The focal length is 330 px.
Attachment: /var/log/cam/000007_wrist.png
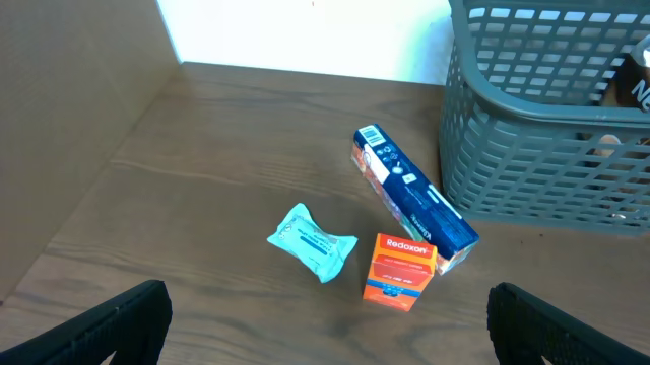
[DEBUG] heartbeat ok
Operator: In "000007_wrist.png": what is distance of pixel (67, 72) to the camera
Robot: roughly 53.5 centimeters
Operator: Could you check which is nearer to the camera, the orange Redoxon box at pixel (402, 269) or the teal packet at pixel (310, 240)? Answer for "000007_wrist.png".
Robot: the orange Redoxon box
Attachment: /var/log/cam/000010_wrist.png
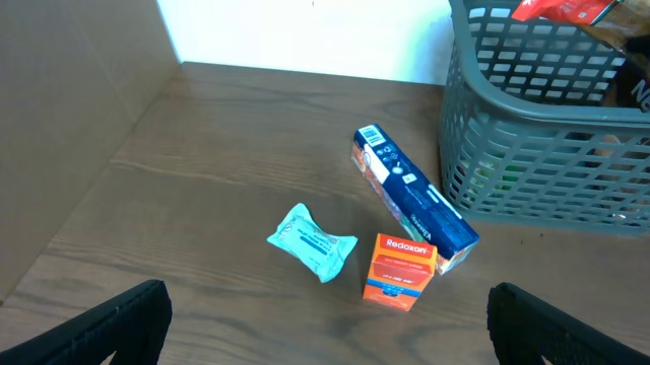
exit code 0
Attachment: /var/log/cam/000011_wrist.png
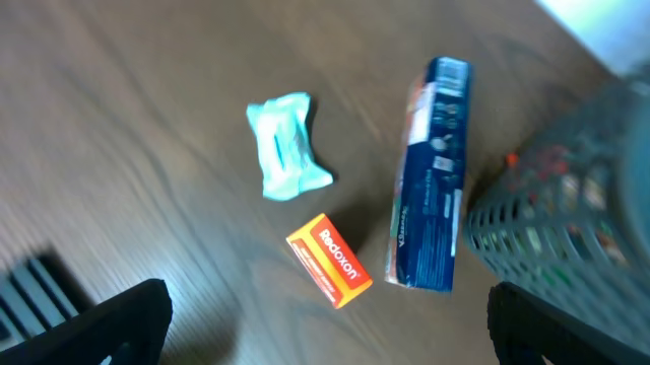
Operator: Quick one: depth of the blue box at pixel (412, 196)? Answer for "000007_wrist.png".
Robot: roughly 49.8 centimeters
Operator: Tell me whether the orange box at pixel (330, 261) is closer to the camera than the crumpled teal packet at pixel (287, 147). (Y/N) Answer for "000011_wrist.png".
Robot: Y
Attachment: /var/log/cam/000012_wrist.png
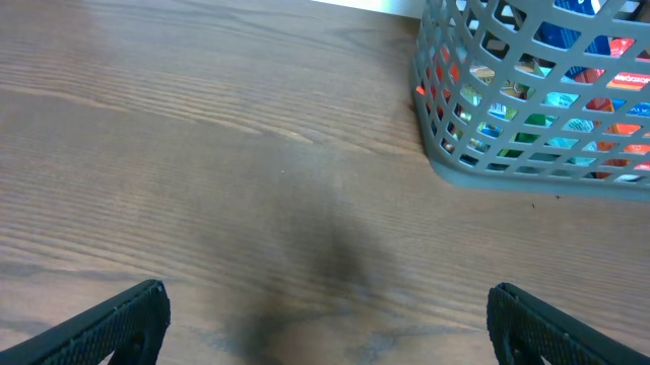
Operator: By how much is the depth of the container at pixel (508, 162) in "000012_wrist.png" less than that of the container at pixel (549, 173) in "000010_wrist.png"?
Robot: 8.8 centimeters
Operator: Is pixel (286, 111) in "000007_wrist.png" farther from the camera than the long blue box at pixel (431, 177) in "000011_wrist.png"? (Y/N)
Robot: Y
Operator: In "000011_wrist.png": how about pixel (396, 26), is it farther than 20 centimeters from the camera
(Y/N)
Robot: Y
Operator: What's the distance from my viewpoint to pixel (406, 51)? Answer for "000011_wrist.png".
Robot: roughly 46.5 centimeters
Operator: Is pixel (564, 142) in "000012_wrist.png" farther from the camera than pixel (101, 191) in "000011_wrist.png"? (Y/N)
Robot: N
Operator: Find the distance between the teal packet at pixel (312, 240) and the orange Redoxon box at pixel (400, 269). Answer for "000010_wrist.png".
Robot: roughly 16.6 centimeters
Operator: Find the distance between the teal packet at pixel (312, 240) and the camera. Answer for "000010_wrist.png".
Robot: roughly 49.4 centimeters
